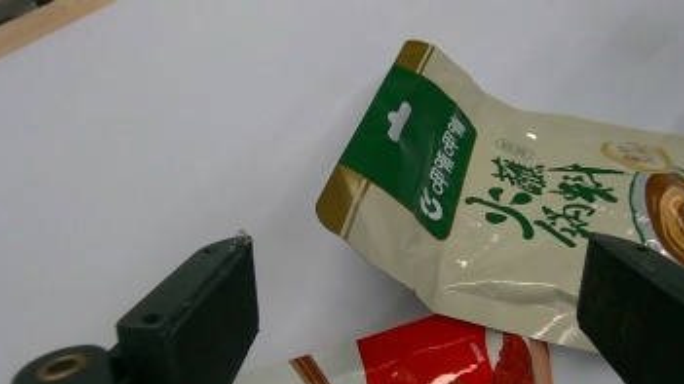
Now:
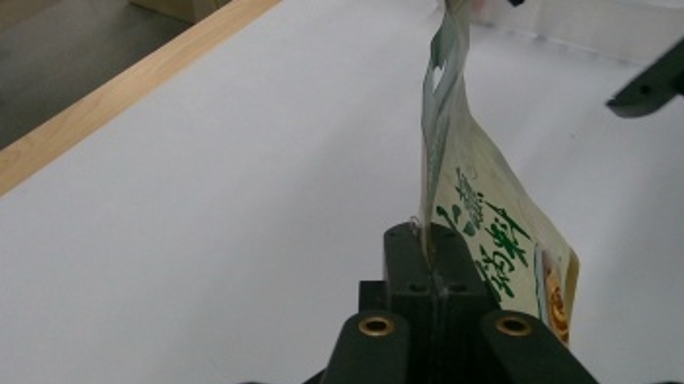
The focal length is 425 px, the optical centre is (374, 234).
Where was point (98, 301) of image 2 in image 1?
[129, 156]
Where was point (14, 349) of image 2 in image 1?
[30, 194]
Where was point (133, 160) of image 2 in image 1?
[187, 18]
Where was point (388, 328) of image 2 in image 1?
on the gripper
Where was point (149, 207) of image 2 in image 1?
[198, 66]
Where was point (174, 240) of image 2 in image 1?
[223, 103]
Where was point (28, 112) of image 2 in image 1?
hidden
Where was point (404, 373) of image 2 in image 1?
on the gripper
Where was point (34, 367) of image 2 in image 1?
[48, 215]
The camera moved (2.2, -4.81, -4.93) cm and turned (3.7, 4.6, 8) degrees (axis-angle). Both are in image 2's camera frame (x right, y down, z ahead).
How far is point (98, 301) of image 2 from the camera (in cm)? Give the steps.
Match in image 1: (129, 156)
Lens distortion: small
Without the rotation = (129, 156) rotated by (-3.7, -4.6, -8) degrees = (76, 219)
Shift in y = 219 − 301 = -82 px
Pixels from centre = 219 − 234 = -15 px
Depth = (focal length × move down − pixels from centre × move ahead) / shift = (425 × (-4.81) − (-15) × (-4.93)) / (-82) = (-2044.25 − 73.95) / (-82) = -2118.2 / (-82) = 25.8 cm
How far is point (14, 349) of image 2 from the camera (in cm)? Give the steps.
Match in image 1: (30, 194)
Lens distortion: small
Without the rotation = (30, 194) rotated by (-3.7, -4.6, -8) degrees = (-31, 274)
Shift in y = 274 − 349 = -75 px
Pixels from centre = 274 − 234 = 40 px
Depth = (focal length × move down − pixels from centre × move ahead) / shift = (425 × (-4.81) − 40 × (-4.93)) / (-75) = (-2044.25 − (-197.2)) / (-75) = -1847.05 / (-75) = 24.6 cm
